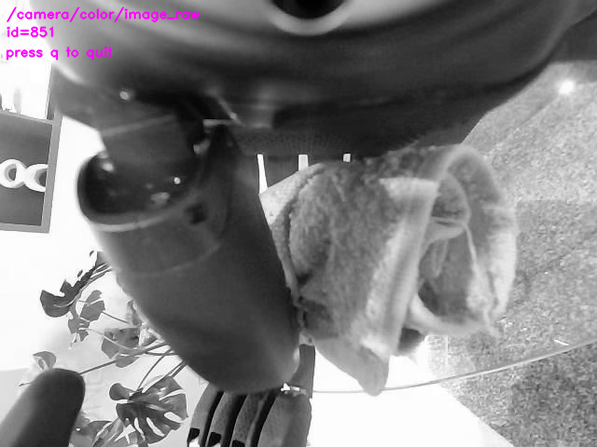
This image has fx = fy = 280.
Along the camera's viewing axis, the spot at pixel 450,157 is 2.7 in out.
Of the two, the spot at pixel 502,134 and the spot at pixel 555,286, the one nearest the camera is the spot at pixel 555,286.
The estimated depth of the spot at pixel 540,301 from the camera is 18.1 in.
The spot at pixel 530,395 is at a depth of 18.4 in.
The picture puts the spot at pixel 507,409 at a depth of 19.5 in.
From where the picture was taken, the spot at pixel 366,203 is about 2.7 in away.
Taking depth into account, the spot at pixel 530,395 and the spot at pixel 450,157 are 23.9 in apart.
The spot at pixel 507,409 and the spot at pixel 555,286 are 9.3 in apart.
